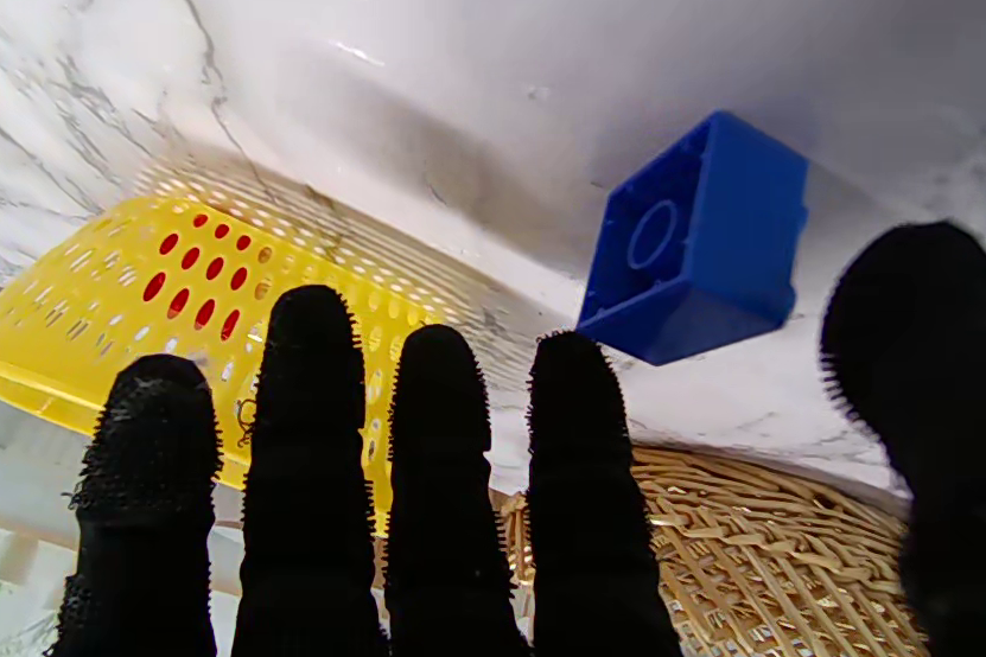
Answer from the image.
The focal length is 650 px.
In this shot, the vertical image direction of the wicker basket at column 775, row 550 with respect to the yellow basket at column 169, row 275 is down.
Sliding the block at column 691, row 278 over to the wicker basket at column 775, row 550 would move it in the image in this vertical direction: down.
depth from camera, the wicker basket at column 775, row 550 vs the block at column 691, row 278: farther
If the wicker basket at column 775, row 550 were picked up and set down at the yellow basket at column 169, row 275, it would have traveled across the image to the left.
